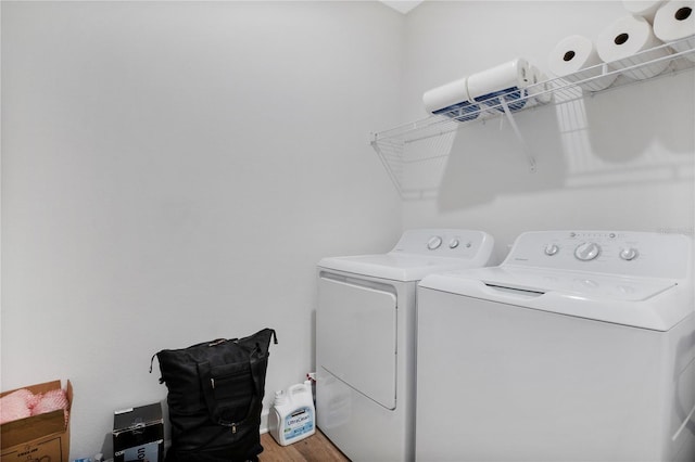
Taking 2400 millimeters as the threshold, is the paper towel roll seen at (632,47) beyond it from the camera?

No.

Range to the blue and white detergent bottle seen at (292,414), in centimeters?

About 158.6 centimeters.

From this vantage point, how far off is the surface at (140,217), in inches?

About 55.2 inches.

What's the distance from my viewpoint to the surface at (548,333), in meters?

About 0.950 meters.

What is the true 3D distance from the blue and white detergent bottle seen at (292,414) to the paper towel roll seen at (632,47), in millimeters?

About 1578 millimeters.

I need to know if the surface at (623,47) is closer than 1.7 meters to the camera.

Yes.

